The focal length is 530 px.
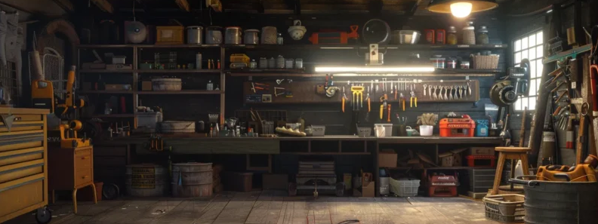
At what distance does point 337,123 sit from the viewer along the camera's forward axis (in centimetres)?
850

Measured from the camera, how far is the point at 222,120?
26.3ft

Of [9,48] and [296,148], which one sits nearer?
[9,48]

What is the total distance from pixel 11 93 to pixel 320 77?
4357 mm

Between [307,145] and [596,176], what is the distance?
14.0 ft

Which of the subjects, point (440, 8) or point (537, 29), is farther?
point (537, 29)

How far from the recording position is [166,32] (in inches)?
315

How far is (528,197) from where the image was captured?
474cm

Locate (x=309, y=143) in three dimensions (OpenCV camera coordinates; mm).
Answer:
(148, 462, 7665)

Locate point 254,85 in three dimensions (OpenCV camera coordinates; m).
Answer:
(-0.69, -0.41, 8.22)

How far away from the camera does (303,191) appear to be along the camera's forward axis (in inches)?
298

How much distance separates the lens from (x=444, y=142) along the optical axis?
7592mm

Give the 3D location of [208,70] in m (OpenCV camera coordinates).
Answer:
(-1.39, -0.63, 8.02)

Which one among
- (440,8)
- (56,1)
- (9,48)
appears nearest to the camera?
(440,8)

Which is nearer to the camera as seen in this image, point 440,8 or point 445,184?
point 440,8

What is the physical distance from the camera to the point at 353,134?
329 inches

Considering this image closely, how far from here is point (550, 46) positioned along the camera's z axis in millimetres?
6622

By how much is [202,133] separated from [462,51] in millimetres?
4289

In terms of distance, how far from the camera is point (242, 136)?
25.4 feet

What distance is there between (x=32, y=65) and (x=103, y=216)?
7.64 ft

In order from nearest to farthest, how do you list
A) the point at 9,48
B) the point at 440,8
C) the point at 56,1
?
the point at 440,8 → the point at 9,48 → the point at 56,1

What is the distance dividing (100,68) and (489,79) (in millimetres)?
6087

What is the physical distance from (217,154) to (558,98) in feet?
15.7
